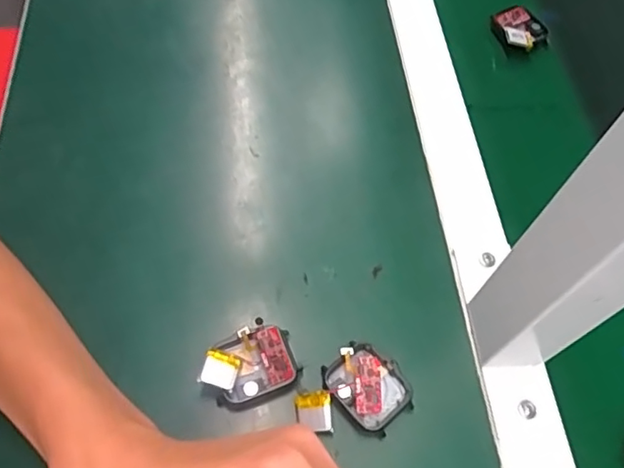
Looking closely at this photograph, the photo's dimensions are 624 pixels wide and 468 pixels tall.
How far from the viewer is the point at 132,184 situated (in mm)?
379

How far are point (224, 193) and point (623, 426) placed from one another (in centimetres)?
28.0

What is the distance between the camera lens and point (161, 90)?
0.424 meters

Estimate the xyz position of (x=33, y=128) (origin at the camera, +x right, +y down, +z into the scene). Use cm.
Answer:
(-20.0, -7.6, 40.5)

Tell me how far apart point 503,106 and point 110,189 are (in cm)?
30.2

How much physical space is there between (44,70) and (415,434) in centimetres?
66.0

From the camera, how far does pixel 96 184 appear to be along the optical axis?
379 millimetres

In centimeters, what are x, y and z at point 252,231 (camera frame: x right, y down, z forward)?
(-3.9, -0.2, 36.8)

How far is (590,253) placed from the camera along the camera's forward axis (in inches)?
8.62

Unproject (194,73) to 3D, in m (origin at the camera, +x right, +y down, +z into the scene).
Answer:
(-0.090, -0.123, 0.432)

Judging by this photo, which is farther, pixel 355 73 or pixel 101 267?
pixel 355 73

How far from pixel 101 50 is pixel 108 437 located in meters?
0.312

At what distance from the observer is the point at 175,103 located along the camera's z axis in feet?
1.370

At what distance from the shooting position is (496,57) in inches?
18.81

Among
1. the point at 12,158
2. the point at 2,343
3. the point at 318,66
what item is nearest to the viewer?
the point at 2,343

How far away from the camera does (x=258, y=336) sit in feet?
1.037

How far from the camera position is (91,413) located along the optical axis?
0.826ft

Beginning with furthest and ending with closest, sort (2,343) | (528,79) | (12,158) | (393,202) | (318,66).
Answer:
(393,202), (318,66), (528,79), (12,158), (2,343)

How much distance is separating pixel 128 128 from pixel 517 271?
0.930 ft

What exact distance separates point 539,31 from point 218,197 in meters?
0.309

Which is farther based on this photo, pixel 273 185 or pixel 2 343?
pixel 273 185

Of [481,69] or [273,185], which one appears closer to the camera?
[481,69]

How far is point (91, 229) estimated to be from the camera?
358 mm
